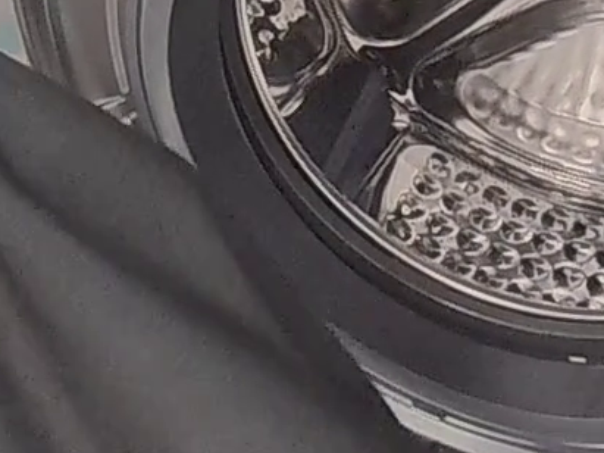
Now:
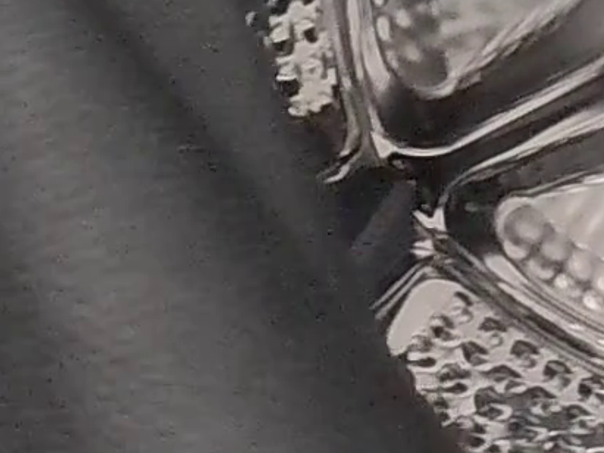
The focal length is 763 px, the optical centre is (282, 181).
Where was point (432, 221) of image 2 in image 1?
[405, 97]
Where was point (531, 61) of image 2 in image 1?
out of view
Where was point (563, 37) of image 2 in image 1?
out of view
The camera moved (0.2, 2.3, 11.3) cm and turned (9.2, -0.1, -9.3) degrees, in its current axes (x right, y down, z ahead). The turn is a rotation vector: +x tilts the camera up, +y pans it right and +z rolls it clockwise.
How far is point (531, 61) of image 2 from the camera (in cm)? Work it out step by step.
In image 1: out of view, so can't triangulate
Depth by eye ~ 45.6 cm
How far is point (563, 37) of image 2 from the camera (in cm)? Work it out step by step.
In image 1: out of view, so can't triangulate
Depth by eye ~ 43.3 cm
